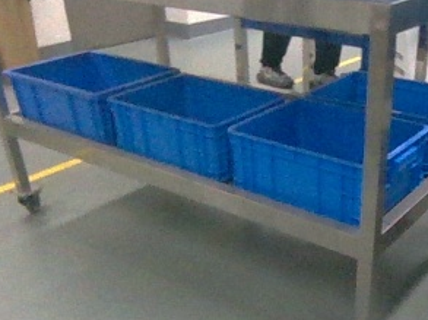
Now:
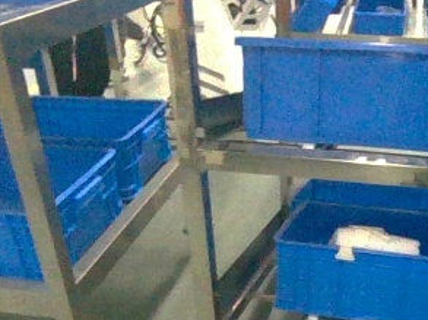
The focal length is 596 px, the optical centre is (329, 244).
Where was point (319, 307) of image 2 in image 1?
out of view
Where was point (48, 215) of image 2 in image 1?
[381, 169]
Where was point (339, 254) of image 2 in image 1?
out of view
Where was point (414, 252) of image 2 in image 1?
out of view
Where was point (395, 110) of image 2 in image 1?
out of view
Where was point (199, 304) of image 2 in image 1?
out of view
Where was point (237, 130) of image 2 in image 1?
out of view
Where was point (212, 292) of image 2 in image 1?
out of view
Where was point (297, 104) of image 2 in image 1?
out of view
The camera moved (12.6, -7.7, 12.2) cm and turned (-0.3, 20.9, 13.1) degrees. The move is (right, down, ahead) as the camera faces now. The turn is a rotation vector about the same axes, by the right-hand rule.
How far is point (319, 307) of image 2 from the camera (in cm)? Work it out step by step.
Same point in image 1: out of view, so can't triangulate
Depth ≈ 127.6 cm
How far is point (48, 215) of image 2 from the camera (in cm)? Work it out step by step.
Same point in image 1: (381, 169)
Lens distortion: small
With the camera's turn undone = (381, 169) rotated by (0.3, -20.9, -13.1) degrees = (141, 178)
Disparity in x = 141 - 48 = 93 px
Pixels from centre = 141 - 329 = -188 px
Depth = (focal length × move right - pixels from centre × move ahead) / disparity = (596 × 12.6 - (-188) × 12.2) / 93 = (7509.6 - (-2293.6)) / 93 = 9803.2 / 93 = 105.4 cm
